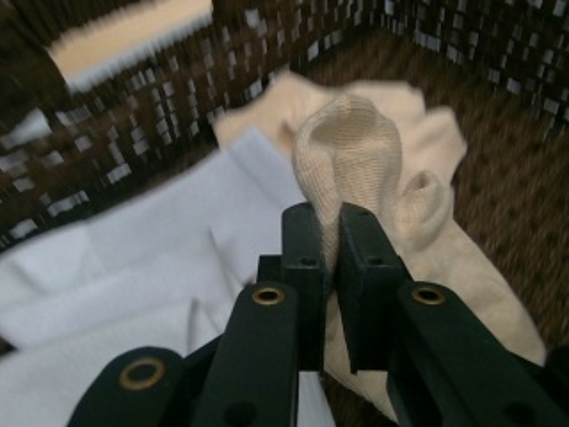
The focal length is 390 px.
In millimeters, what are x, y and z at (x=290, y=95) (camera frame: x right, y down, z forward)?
(4, -71, 231)

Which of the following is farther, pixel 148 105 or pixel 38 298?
pixel 148 105

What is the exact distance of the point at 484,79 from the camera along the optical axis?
0.856 feet

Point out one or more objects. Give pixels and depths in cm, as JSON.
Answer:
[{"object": "beige sock", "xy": [370, 178], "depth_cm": 11.2}, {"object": "white cloth", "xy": [128, 267], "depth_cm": 16.8}]

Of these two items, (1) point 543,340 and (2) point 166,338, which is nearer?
(2) point 166,338

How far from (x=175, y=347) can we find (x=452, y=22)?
0.850 feet

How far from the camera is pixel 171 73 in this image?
18.3cm

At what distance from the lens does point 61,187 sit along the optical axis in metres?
0.178

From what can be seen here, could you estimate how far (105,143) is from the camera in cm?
17.8

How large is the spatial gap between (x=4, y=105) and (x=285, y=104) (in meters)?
0.137

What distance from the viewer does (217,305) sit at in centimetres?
14.7

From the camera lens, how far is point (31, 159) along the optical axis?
0.157m

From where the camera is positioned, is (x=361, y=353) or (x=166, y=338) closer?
(x=361, y=353)

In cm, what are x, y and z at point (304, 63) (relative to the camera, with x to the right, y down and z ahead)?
(1.4, -10.0, 25.5)

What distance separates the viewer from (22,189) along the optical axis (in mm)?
163

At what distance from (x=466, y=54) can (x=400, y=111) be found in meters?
0.083

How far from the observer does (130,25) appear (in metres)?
0.157

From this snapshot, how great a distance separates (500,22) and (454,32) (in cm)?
3.0
